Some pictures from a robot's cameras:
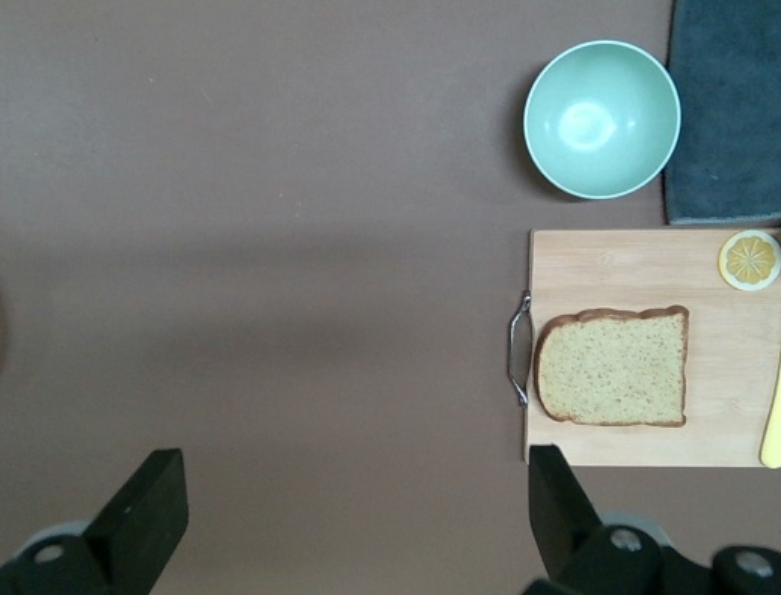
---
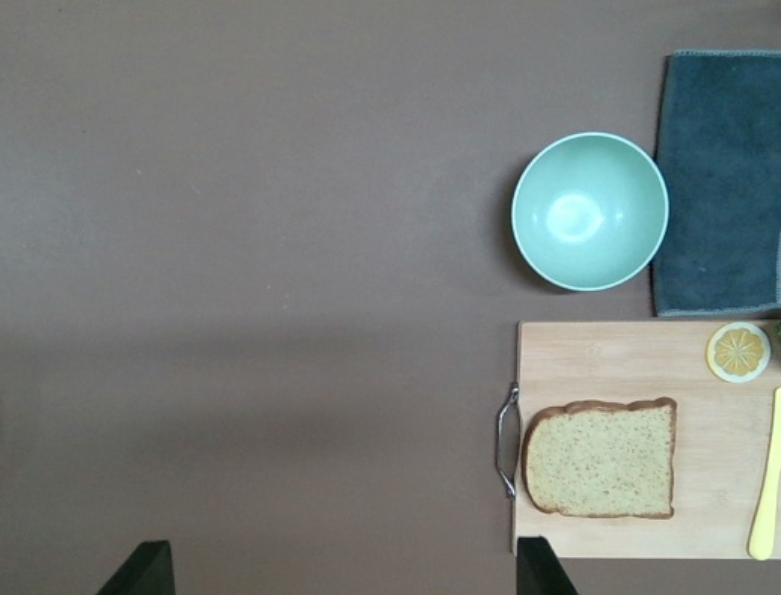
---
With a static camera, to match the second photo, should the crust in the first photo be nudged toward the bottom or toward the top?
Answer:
toward the bottom
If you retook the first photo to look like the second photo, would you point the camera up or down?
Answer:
up
